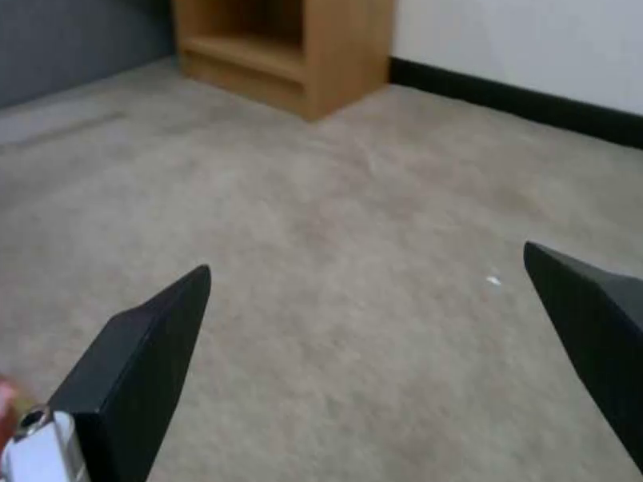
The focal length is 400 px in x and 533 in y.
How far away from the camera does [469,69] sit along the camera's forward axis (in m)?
0.854

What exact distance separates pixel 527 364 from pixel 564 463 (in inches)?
2.96

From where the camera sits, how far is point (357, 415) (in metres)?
0.310

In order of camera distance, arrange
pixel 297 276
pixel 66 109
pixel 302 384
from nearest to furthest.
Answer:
1. pixel 302 384
2. pixel 297 276
3. pixel 66 109

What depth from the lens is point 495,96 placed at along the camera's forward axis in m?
0.832

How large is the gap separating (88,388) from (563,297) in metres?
0.116

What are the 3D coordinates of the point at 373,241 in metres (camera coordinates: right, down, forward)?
(0.064, 0.000, 0.480)

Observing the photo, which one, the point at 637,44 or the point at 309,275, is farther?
the point at 637,44

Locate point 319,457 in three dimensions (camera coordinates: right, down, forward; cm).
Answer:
(-0.1, 11.6, 28.5)

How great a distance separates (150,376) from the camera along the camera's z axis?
0.091 m

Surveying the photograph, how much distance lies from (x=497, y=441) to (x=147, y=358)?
283mm

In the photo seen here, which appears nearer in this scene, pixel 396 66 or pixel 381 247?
pixel 381 247

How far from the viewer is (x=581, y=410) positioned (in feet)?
1.029

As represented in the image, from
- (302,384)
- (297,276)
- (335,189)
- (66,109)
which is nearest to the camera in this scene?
(302,384)

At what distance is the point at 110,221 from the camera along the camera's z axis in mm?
501

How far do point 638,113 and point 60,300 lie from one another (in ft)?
3.021

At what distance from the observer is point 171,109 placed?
2.586 ft

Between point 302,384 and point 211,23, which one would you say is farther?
point 211,23

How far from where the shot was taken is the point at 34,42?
78.2 cm

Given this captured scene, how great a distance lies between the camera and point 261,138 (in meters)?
0.702

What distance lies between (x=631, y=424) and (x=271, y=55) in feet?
2.742

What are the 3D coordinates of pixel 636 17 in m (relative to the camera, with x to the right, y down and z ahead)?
(0.554, -0.296, 0.654)

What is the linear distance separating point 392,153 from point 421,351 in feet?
1.204
